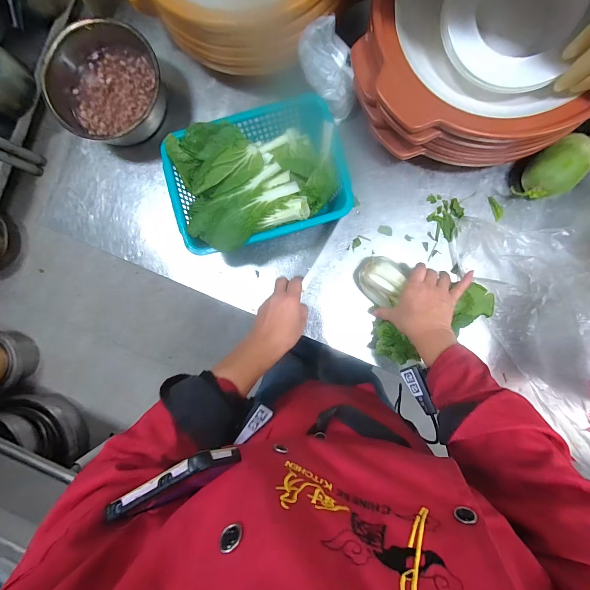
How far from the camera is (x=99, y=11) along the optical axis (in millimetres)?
602

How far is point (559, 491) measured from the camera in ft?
0.883

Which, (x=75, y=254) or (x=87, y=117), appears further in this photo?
(x=75, y=254)

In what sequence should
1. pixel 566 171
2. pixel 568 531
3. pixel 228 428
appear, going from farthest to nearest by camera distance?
pixel 566 171 > pixel 228 428 > pixel 568 531

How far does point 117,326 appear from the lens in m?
1.428

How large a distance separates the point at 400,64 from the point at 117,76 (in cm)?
52.2

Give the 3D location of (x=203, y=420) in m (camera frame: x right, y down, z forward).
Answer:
(-0.110, 0.152, 0.362)

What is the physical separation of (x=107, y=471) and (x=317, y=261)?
425mm

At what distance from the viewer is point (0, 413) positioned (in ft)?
4.675

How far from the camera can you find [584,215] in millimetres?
531

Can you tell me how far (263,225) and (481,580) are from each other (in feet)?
1.474

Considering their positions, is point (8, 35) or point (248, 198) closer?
point (248, 198)

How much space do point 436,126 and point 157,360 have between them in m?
1.516

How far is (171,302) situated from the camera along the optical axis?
142.3 cm

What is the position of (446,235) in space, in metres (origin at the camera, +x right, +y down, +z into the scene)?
(0.290, -0.114, 0.551)

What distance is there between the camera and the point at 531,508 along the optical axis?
25.0cm

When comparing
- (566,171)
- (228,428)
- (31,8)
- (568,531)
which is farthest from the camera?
(31,8)

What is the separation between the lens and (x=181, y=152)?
1.653 feet

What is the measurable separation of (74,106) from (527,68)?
2.519ft

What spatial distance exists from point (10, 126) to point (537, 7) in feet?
6.245

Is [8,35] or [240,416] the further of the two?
[8,35]

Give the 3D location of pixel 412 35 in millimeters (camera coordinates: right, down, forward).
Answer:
(183, -402, 440)

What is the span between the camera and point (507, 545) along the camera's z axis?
198 millimetres
